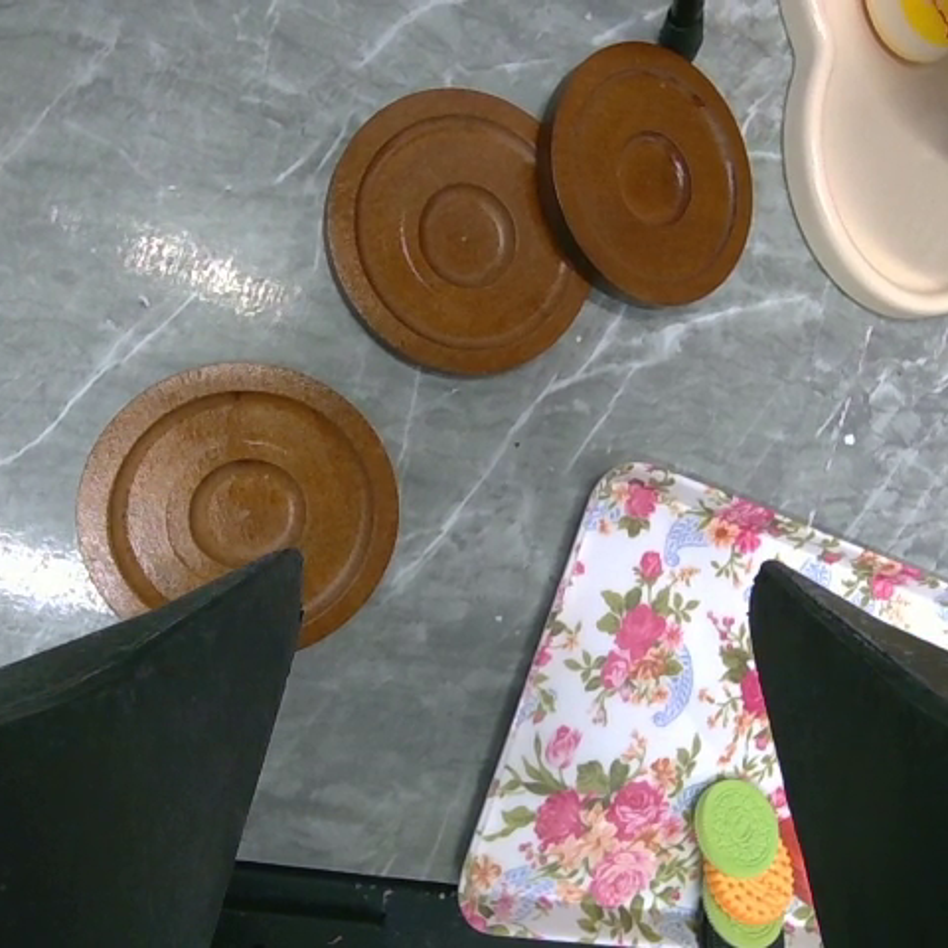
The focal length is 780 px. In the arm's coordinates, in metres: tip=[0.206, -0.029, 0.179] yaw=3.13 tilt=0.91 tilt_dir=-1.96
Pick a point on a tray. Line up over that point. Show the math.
Tray: pixel (642, 700)
Going straight down, the gripper lands at: (360, 499)
Gap right in the picture ≈ 0.132 m
Gap up in the picture ≈ -0.098 m
Picture right, in the arm's axes = (cos(yaw), sin(yaw)) = (cos(3.13), sin(3.13)) = (-1.000, 0.012)
Picture up, in the arm's axes = (-sin(yaw), cos(yaw)) = (-0.012, -1.000)
Move = gap right × picture right + gap up × picture up = 0.132 × (-1.000, 0.012) + (-0.098) × (-0.012, -1.000) = (-0.131, 0.100) m
New position = tip + move = (0.206, -0.029) + (-0.131, 0.100) = (0.075, 0.071) m
Distance to move = √((-0.131)² + 0.100²) = 0.165 m
Lined up before moving (within 0.02 m)? 0.165 ≥ 0.02, so no
